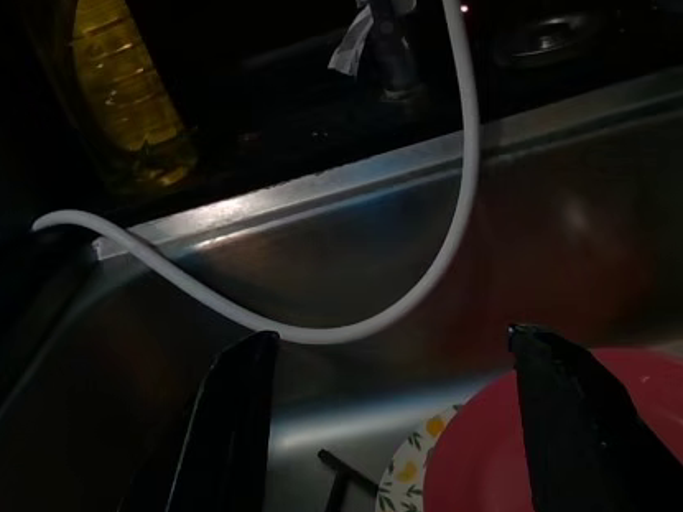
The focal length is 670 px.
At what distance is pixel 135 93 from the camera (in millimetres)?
477

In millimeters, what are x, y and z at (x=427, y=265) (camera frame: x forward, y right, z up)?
(465, 59, -6)

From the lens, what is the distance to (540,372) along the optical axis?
95 millimetres

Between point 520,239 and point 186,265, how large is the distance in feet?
0.76

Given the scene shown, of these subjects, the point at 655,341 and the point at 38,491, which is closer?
the point at 38,491

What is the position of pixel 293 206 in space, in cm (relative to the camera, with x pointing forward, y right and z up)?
(45.7, -3.3, 3.4)

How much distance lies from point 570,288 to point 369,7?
0.24 m

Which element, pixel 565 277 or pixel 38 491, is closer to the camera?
pixel 38 491

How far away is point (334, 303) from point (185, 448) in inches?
15.97

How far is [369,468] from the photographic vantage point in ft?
1.64

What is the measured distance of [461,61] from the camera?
0.41 meters

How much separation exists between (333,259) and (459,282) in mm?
91

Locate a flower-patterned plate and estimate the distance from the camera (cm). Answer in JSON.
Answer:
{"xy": [405, 506], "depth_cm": 45.8}

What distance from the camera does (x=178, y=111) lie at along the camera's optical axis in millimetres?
494

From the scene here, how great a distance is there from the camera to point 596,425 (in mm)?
81

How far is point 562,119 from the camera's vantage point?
1.394 ft

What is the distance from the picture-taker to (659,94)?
41.5 cm
